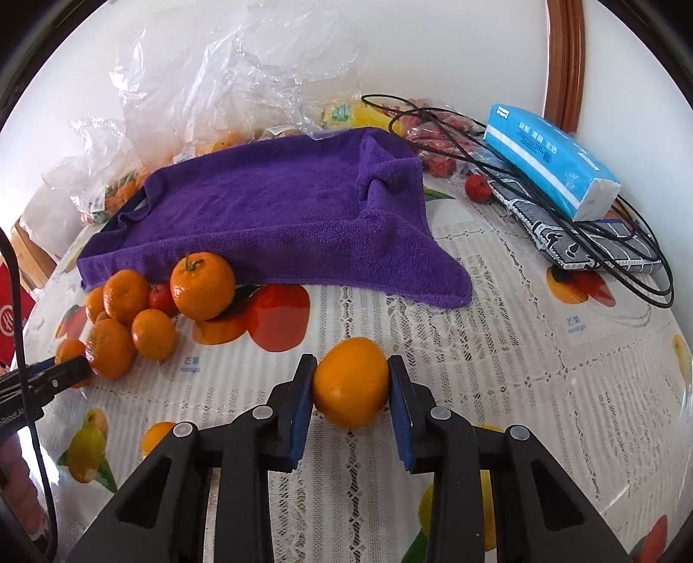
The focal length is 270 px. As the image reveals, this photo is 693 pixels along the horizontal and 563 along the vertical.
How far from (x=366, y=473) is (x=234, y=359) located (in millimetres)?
94

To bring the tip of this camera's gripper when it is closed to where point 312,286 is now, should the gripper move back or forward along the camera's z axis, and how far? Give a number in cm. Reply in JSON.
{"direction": "forward", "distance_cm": 4.0}

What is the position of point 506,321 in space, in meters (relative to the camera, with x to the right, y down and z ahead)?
(0.092, 0.016, 0.140)

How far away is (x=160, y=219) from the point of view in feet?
0.83

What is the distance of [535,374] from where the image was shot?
11.7cm

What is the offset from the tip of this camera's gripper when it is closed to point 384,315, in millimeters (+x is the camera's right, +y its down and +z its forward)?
(18, -25, 23)

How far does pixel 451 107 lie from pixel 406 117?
104 millimetres

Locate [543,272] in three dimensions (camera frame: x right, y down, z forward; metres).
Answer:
(0.141, -0.017, 0.159)

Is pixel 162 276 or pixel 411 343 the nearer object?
pixel 411 343

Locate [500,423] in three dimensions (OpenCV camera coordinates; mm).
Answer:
(72, 63, 104)

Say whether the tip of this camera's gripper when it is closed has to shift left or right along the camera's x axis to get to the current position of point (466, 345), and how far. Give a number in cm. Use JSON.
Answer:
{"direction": "right", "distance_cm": 6.1}

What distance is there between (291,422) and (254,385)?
68 millimetres

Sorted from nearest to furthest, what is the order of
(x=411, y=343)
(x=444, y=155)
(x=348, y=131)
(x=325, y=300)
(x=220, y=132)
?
(x=411, y=343) → (x=325, y=300) → (x=444, y=155) → (x=348, y=131) → (x=220, y=132)

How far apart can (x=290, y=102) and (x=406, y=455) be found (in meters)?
0.29

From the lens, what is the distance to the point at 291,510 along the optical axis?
86mm

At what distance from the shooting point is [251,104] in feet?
0.88

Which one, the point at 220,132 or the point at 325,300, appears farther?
the point at 220,132

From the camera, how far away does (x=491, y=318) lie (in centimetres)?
14.3

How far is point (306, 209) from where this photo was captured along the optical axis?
0.22m

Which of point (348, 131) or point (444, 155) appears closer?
point (444, 155)

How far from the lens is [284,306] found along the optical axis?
16.1 cm

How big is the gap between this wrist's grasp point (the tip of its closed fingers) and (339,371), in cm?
3.4

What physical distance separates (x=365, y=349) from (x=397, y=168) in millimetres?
138

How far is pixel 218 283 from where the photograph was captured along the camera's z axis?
0.471ft

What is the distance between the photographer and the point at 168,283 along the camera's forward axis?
0.17 metres

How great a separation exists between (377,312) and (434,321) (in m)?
0.03

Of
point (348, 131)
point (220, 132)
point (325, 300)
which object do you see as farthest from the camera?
point (220, 132)
